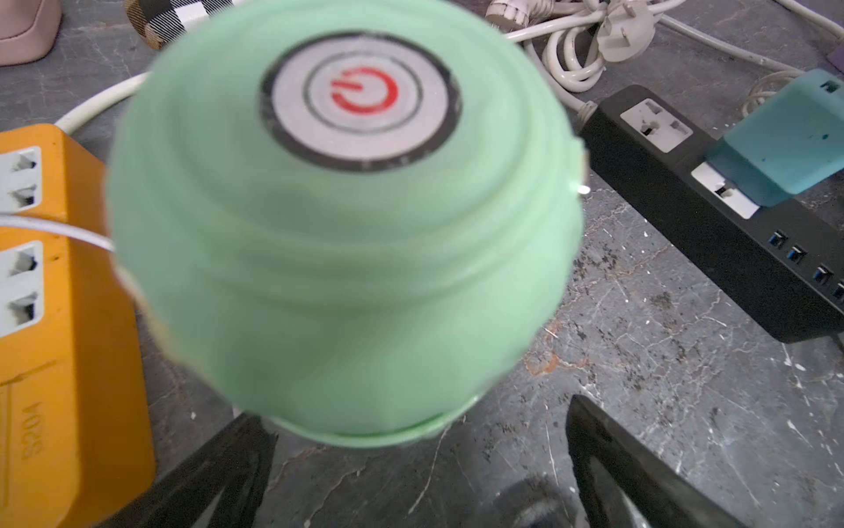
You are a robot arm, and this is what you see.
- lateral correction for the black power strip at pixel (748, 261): right: 6.7 in
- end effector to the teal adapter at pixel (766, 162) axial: 3.4 in
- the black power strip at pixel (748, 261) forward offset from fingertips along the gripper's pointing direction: 2.8 in
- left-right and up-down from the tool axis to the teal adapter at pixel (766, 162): right: 6.8 in, up: 2.3 in
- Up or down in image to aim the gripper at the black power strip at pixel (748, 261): up
